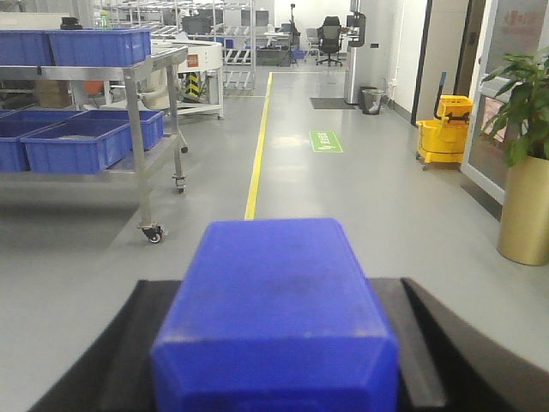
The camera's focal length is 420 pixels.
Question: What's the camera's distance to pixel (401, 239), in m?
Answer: 2.218

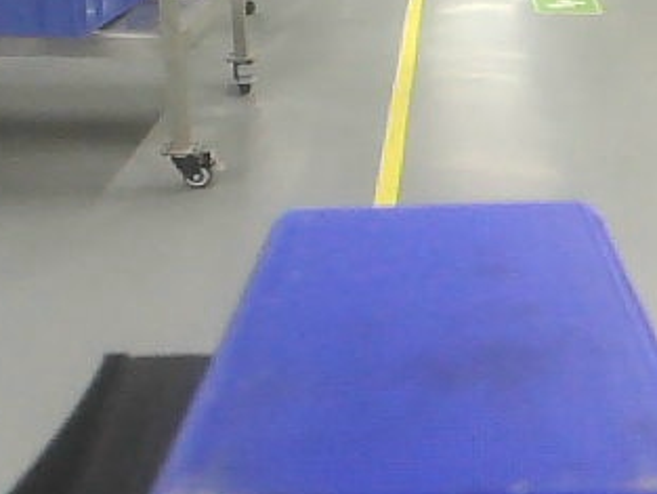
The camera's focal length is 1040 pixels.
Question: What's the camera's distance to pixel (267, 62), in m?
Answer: 3.356

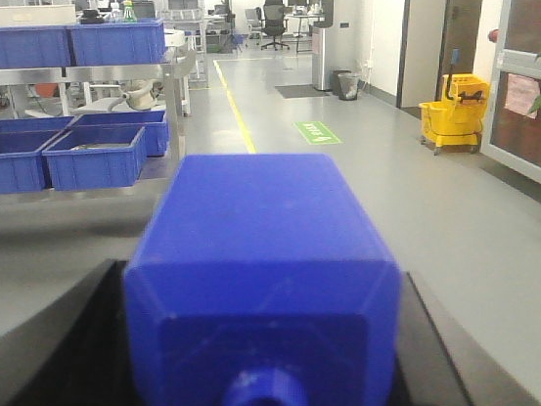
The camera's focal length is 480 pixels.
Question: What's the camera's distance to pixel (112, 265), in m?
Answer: 0.103

